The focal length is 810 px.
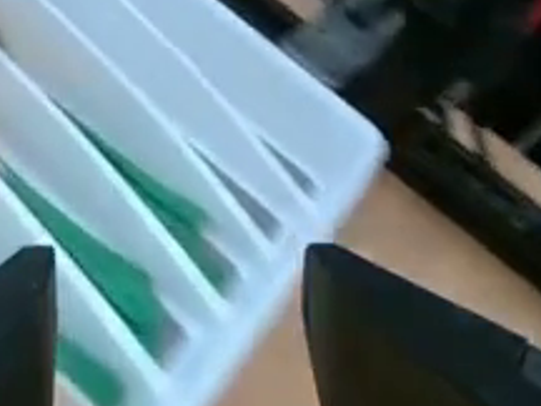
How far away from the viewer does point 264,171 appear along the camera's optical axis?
46.4cm

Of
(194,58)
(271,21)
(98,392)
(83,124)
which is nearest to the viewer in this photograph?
(98,392)

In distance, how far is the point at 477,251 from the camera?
1.906ft

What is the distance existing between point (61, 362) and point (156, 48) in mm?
215

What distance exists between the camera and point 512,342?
0.082m

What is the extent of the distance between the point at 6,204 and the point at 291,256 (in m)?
0.141

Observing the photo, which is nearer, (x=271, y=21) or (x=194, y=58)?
(x=194, y=58)

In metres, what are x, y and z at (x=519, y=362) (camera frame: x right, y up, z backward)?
(0.021, -0.014, -0.077)

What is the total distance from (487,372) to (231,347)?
0.249 m

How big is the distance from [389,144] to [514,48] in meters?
0.099

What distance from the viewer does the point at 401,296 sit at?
0.092 m

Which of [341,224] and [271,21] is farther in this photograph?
[271,21]

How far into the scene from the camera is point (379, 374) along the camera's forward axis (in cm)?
8.6

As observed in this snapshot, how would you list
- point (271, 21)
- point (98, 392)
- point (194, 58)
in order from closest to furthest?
point (98, 392) < point (194, 58) < point (271, 21)

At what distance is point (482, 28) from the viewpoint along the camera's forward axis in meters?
0.536

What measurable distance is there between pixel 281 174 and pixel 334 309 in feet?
1.218

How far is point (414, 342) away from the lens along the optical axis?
80 mm

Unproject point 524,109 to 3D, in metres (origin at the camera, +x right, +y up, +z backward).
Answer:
(0.285, 0.111, -1.010)

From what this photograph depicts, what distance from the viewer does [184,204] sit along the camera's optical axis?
1.362ft

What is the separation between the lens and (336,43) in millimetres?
623

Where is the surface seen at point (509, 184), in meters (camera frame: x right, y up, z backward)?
(0.165, 0.015, -0.627)

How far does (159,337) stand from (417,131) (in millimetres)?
310
